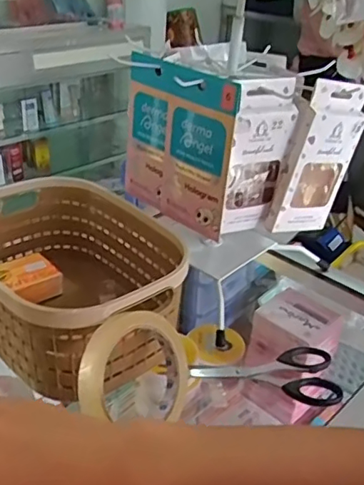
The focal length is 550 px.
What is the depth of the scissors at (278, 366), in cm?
48.2
